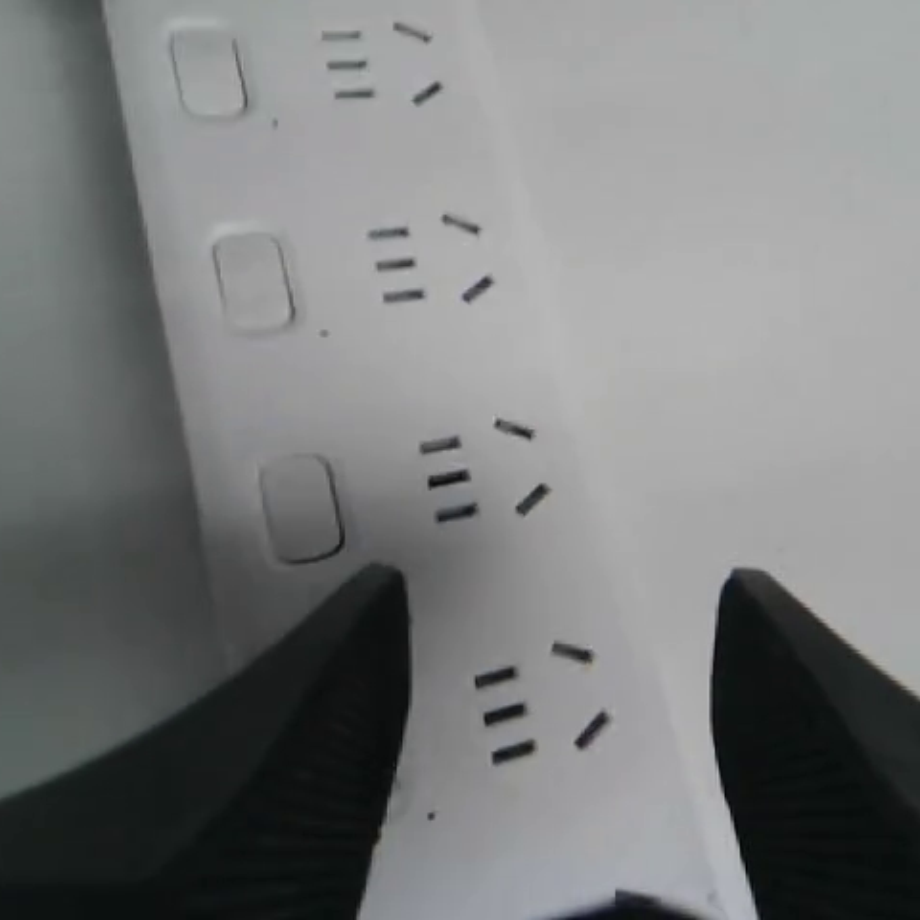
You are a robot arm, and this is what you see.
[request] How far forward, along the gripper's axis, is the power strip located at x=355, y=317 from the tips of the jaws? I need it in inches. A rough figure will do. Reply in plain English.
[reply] Projected onto the approach axis, the distance from the fingertips to the power strip comes to 3 inches.
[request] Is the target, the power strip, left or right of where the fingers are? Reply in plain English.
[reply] From the hand's current position, the power strip is to the left.
